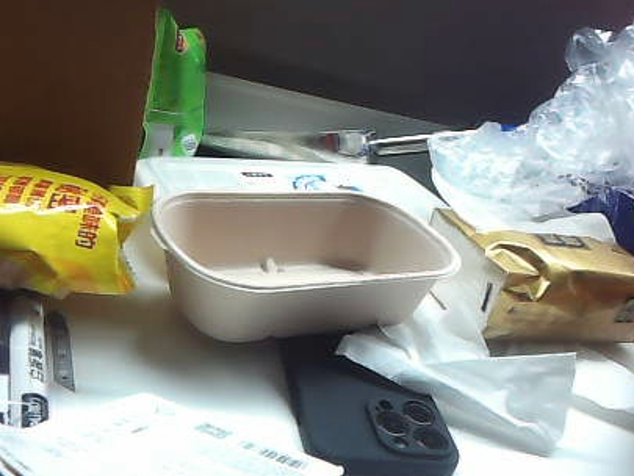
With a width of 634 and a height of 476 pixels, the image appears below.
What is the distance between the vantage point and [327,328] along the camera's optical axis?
0.41 meters

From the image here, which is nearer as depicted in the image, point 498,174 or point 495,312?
point 495,312

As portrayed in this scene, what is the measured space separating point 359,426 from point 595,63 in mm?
385

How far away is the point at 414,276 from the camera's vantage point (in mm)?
400

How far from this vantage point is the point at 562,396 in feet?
1.29

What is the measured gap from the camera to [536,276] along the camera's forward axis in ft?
1.52

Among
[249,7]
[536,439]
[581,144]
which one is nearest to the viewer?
[536,439]

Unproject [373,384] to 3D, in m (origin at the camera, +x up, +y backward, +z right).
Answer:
(-0.080, -0.386, 0.031)

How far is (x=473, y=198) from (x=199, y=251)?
0.692 feet

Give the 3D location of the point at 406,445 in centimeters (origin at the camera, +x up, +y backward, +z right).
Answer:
(-10.2, -34.9, 4.4)

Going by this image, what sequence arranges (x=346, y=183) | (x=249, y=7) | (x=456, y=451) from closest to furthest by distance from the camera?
(x=456, y=451) < (x=346, y=183) < (x=249, y=7)

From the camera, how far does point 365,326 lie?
1.386ft

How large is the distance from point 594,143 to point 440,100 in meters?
0.23

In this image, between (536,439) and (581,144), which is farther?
(581,144)

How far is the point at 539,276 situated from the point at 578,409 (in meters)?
0.09

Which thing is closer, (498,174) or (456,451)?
(456,451)

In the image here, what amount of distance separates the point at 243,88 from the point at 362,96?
122 mm

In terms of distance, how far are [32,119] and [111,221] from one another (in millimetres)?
100

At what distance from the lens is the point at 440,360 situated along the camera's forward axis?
428 millimetres

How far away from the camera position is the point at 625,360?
49.4 centimetres

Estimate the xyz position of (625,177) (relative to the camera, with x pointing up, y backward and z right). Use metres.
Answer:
(0.045, -0.553, 0.233)

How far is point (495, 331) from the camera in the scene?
1.519 feet

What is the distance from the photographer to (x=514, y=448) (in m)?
0.39
